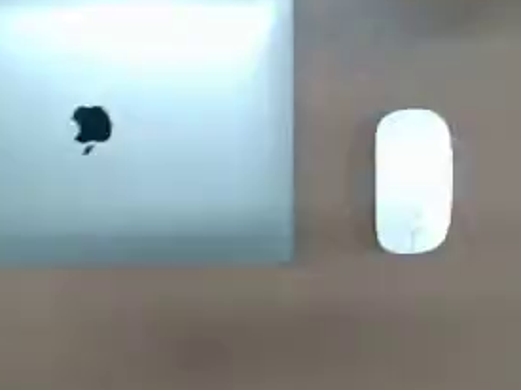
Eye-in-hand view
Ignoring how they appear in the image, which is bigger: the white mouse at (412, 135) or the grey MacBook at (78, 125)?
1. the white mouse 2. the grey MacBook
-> 2
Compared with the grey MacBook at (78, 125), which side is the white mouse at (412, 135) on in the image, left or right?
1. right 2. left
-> 1
